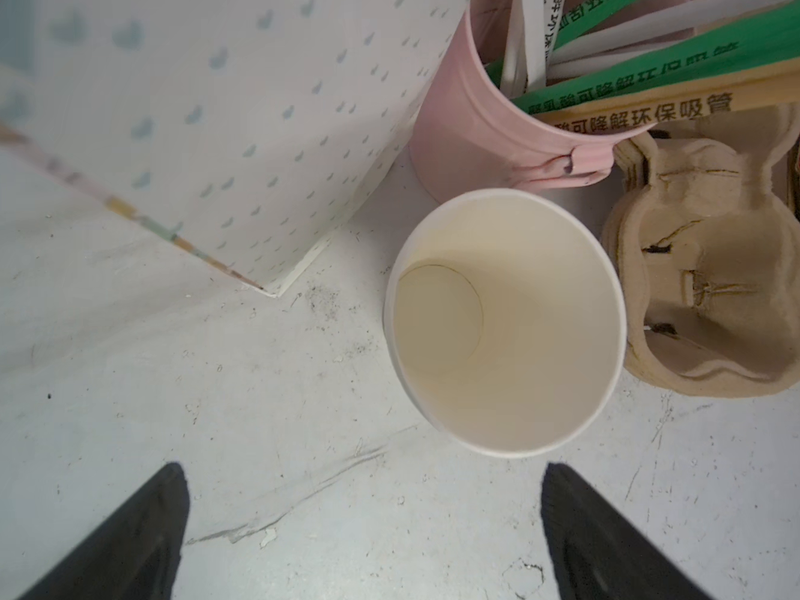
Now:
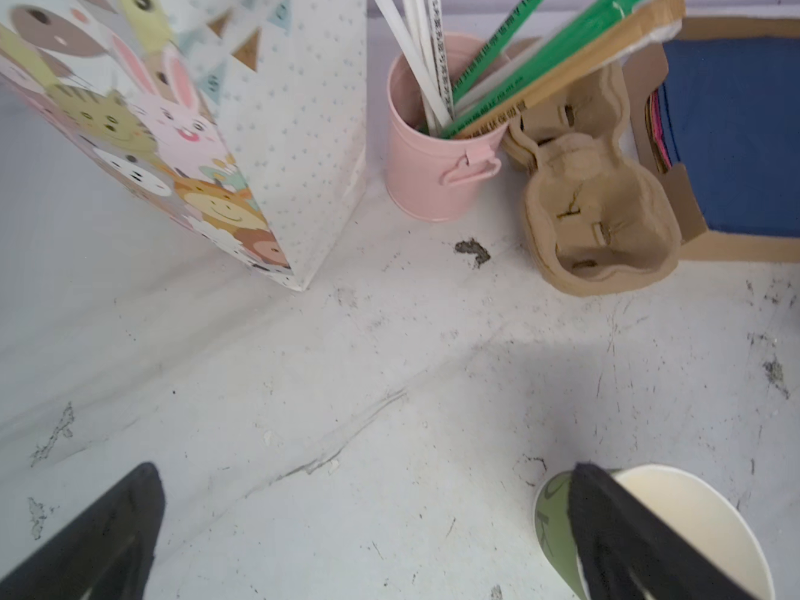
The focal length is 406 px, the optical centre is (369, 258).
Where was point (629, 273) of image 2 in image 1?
[738, 376]
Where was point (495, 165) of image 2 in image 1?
[601, 174]
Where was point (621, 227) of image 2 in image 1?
[729, 291]
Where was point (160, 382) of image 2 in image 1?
[30, 378]
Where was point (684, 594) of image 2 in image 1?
on the gripper
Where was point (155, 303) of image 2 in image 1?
[33, 254]
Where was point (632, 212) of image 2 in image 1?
[755, 278]
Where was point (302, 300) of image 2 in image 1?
[259, 295]
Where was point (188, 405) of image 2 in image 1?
[69, 418]
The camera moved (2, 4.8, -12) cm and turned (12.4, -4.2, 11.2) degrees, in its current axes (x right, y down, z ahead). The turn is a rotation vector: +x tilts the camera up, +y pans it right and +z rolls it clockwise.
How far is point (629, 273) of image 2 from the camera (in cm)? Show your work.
Same point in image 1: (738, 376)
Lens distortion: small
Without the rotation = (738, 376) rotated by (-12.4, 4.2, -11.2) degrees = (856, 400)
Shift in x = 856 - 629 = 227 px
Pixels from centre = 856 - 369 = 487 px
Depth = (focal length * move right - pixels from centre * move ahead) / shift = (406 * 2 - 487 * (-12)) / 227 = (812 - (-5844)) / 227 = 6656 / 227 = 29.3 cm
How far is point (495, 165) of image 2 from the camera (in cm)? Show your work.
Same point in image 1: (601, 174)
Lens distortion: small
Without the rotation = (601, 174) rotated by (-12.4, 4.2, -11.2) degrees = (621, 214)
Shift in x = 621 - 495 = 126 px
Pixels from centre = 621 - 369 = 252 px
Depth = (focal length * move right - pixels from centre * move ahead) / shift = (406 * 2 - 252 * (-12)) / 126 = (812 - (-3024)) / 126 = 3836 / 126 = 30.4 cm
